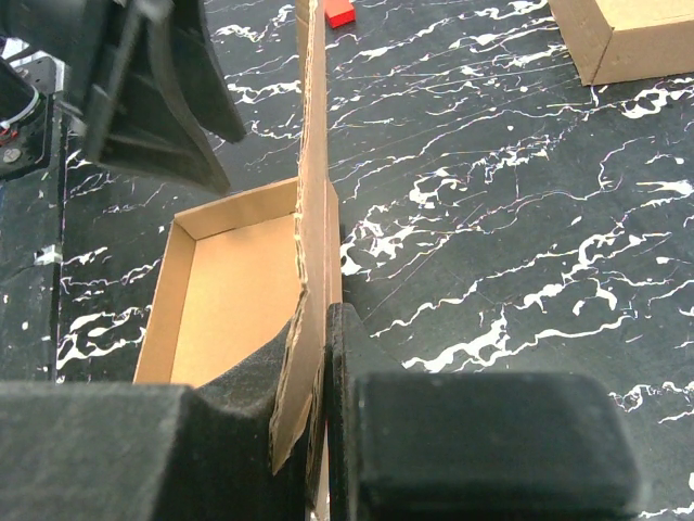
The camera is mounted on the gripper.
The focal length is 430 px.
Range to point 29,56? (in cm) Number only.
55.8
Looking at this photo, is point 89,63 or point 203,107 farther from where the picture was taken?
point 203,107
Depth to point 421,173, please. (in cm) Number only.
35.6
